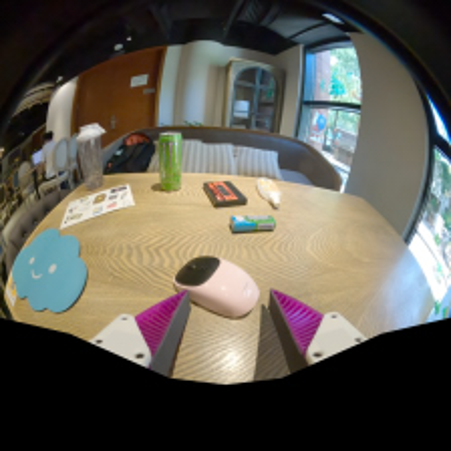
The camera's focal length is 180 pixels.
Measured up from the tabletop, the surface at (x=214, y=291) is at 3.2 centimetres.
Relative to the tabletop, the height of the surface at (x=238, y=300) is 2.6 centimetres.
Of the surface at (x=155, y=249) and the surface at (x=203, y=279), the surface at (x=155, y=249) is lower.
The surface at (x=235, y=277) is 3.4 centimetres above the tabletop.
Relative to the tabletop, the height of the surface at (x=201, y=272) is 3.4 centimetres.
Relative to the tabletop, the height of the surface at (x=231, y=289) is 3.2 centimetres.
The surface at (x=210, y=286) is 3.4 centimetres above the tabletop.
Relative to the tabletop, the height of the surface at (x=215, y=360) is 0.0 centimetres.
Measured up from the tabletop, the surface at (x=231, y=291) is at 3.1 centimetres.
